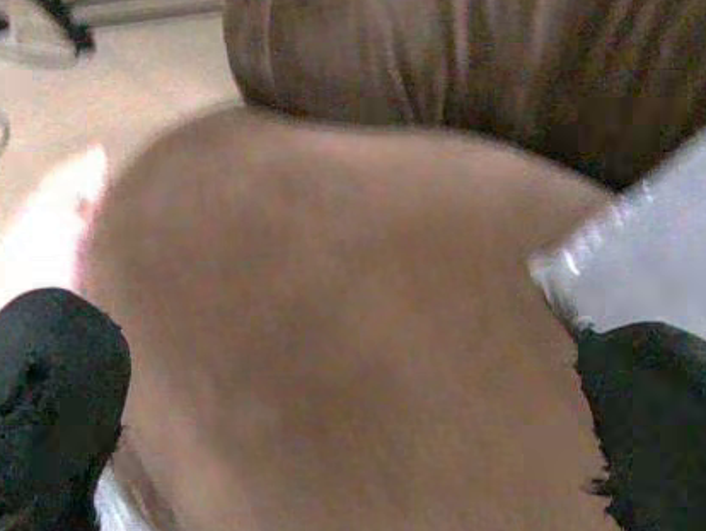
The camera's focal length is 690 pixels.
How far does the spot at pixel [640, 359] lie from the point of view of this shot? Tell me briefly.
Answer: The depth is 3.7 inches.
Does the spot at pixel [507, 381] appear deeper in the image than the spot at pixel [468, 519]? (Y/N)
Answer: Y.
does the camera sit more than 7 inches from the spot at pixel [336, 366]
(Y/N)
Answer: Y.
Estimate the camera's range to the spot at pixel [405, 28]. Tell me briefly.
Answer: That's 26.0 inches.
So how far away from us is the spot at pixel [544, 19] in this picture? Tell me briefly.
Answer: Depth: 26.1 inches.
